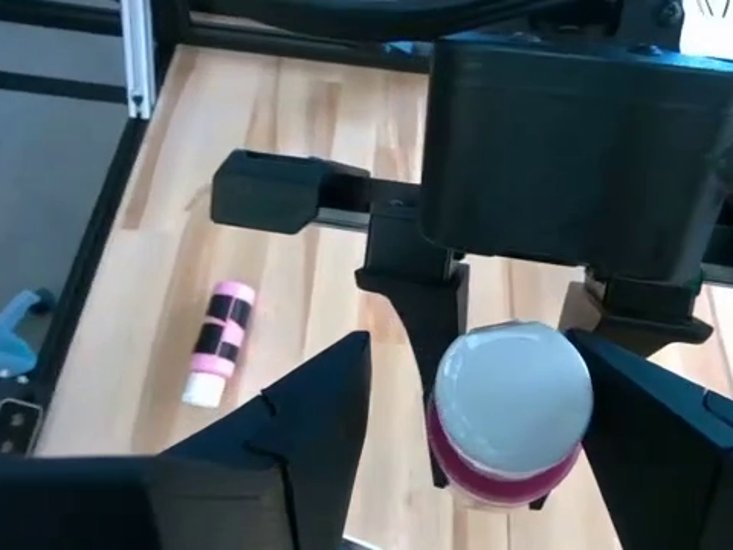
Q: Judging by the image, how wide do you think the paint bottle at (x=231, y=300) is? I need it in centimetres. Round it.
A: 3 centimetres.
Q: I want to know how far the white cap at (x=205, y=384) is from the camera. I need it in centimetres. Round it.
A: 38 centimetres.
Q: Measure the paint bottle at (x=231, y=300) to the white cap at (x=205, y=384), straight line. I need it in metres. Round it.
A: 0.07 metres.
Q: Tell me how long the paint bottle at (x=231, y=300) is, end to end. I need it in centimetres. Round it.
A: 10 centimetres.
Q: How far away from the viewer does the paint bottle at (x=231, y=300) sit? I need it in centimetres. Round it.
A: 40 centimetres.
